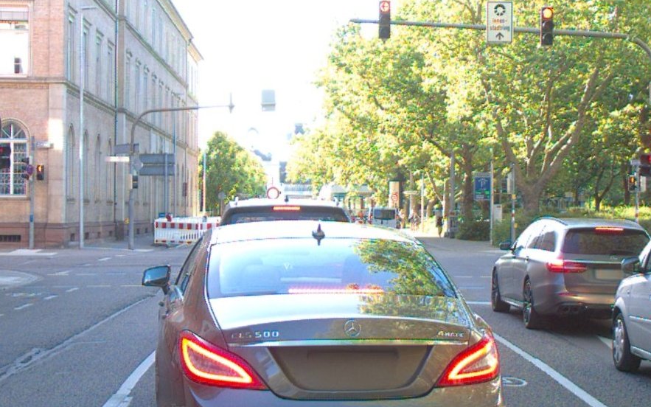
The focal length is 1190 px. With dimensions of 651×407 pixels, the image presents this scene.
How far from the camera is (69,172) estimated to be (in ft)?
152

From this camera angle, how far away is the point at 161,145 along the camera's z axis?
7148 cm

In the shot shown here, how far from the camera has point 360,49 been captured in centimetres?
7107

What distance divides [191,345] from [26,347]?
27.4 ft

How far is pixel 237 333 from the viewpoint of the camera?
5.56m

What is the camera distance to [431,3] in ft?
159

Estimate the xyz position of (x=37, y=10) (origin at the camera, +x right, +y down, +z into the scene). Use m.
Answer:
(-10.67, -6.80, 44.22)

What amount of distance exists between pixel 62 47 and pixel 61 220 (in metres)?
6.10

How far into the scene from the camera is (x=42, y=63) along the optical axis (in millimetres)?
44170

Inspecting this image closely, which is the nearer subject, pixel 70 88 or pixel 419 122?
pixel 70 88

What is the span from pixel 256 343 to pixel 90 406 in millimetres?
4222

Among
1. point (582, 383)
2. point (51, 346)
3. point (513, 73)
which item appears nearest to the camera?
point (582, 383)

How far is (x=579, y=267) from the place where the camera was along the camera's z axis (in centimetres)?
1535

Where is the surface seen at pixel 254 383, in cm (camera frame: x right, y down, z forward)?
(-34, 82, 565)

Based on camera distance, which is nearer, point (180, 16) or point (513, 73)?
point (513, 73)

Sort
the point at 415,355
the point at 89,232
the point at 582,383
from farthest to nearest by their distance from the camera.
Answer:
1. the point at 89,232
2. the point at 582,383
3. the point at 415,355

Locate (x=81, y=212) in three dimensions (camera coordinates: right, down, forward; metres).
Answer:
(-9.80, 0.34, 47.80)

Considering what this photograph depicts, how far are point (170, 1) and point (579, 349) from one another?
6100 cm

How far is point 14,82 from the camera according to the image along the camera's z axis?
4408cm

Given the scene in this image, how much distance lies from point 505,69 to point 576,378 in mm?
44659

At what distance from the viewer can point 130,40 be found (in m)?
58.6

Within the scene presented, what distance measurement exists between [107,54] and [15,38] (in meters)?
9.51

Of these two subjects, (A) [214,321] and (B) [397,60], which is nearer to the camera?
(A) [214,321]
